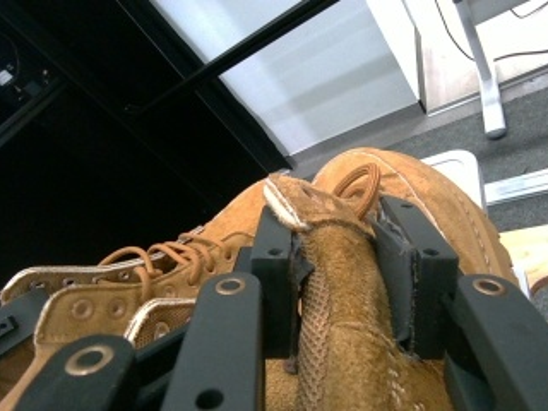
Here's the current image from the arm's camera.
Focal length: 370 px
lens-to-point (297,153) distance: 201cm.
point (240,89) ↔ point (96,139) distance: 75cm.
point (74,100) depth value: 124cm.
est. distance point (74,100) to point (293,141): 104cm.
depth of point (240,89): 180cm.
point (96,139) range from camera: 129cm.
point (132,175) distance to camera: 137cm.
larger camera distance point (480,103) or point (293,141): Point (293,141).
